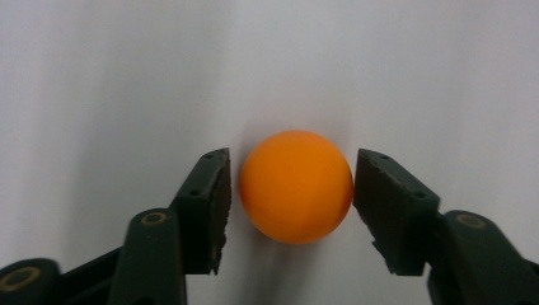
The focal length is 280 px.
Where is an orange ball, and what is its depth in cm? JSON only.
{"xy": [296, 184], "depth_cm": 7.9}
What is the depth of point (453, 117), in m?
0.124
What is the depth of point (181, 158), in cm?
12.6
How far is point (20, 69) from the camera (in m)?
0.125
